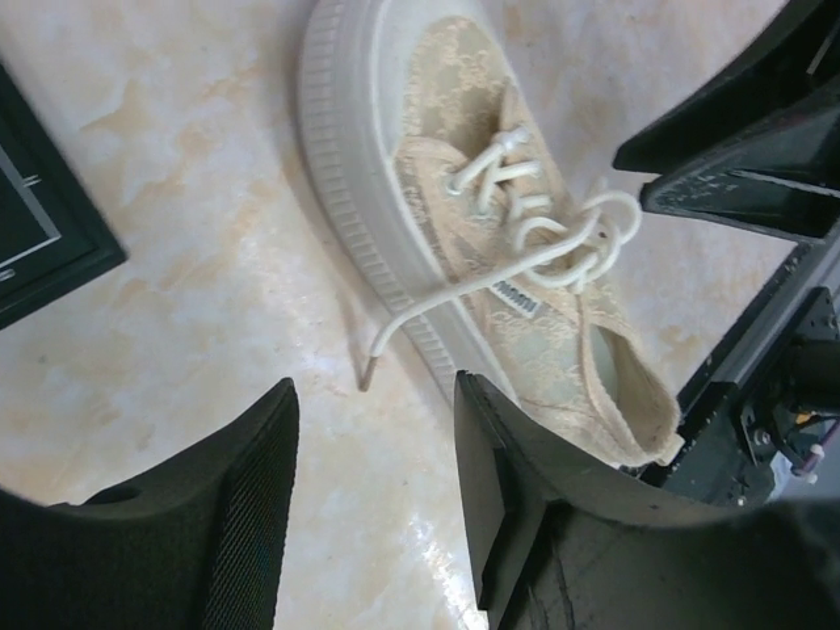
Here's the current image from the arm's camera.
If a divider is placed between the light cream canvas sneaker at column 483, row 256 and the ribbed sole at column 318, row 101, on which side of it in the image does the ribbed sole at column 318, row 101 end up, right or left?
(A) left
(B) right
A
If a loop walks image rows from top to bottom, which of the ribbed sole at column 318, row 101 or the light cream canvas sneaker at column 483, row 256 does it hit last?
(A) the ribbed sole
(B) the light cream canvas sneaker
B
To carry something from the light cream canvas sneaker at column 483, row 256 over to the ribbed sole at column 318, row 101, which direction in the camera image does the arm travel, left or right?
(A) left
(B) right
A
